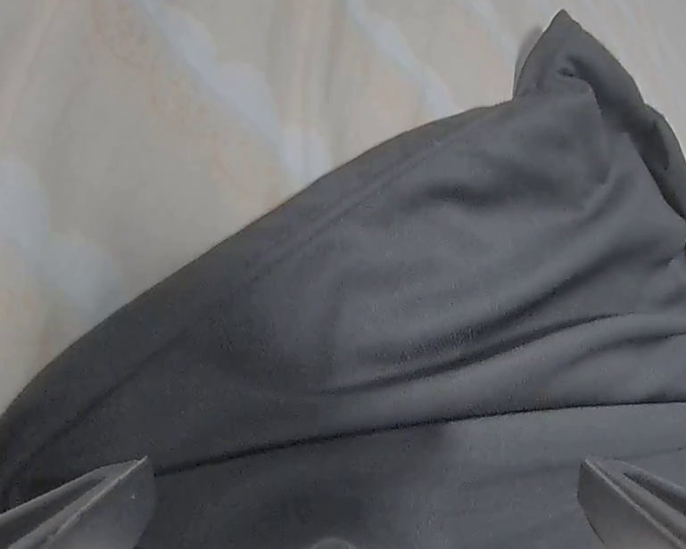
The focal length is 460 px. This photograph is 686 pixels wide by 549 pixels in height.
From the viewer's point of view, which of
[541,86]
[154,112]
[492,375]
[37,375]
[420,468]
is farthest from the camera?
[541,86]

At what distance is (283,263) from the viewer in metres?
0.138

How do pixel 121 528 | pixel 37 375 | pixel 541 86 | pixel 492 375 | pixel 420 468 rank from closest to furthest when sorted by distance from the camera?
pixel 121 528
pixel 37 375
pixel 420 468
pixel 492 375
pixel 541 86

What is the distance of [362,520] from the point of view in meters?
0.136

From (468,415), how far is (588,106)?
175 mm

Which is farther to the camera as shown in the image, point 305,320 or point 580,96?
point 580,96

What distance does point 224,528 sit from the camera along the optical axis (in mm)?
116

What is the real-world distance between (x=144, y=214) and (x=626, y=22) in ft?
1.403

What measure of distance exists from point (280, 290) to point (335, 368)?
0.029 meters

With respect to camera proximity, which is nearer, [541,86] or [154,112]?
[154,112]

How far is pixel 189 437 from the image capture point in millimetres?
118

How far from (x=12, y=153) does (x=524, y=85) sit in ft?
0.716

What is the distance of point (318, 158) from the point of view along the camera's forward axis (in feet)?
0.496

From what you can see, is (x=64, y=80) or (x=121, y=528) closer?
(x=121, y=528)

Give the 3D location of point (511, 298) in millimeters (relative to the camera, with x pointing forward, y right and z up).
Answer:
(181, 68, -10)

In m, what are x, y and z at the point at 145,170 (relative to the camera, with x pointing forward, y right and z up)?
(0.122, -0.055, 0.028)

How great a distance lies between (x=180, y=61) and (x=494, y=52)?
15.9 centimetres

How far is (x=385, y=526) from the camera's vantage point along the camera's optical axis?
13.9cm

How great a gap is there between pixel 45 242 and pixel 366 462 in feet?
0.366

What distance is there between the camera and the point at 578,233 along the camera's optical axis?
214 millimetres

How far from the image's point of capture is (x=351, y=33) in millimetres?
166

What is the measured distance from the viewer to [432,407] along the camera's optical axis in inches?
6.09

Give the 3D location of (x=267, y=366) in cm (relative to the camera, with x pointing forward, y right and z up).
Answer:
(13.0, -2.2, -2.6)
